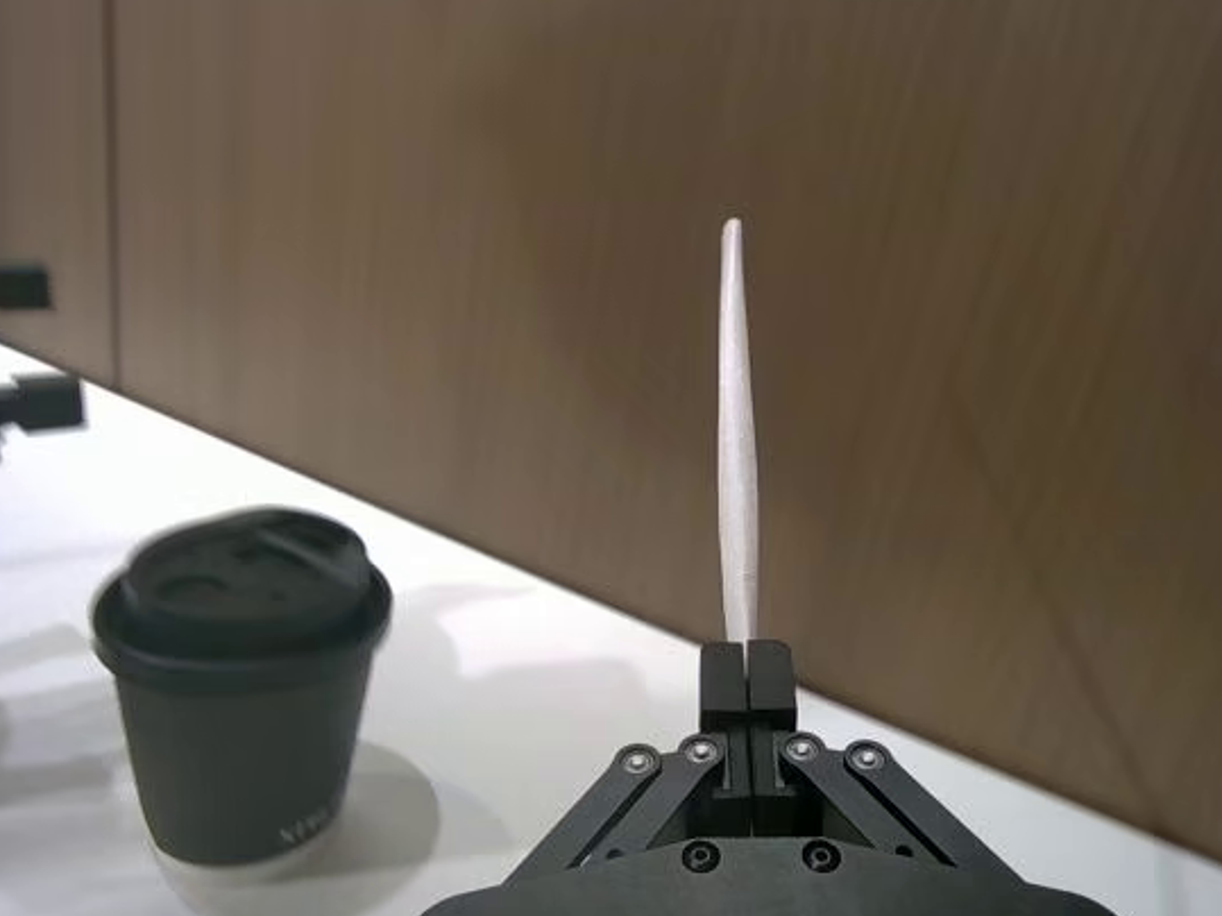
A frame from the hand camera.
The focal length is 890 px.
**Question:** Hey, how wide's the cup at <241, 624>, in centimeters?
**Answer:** 7.5 cm

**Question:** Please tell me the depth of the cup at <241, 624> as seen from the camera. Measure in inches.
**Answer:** 10.1 in

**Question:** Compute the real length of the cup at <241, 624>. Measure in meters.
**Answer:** 0.115 m

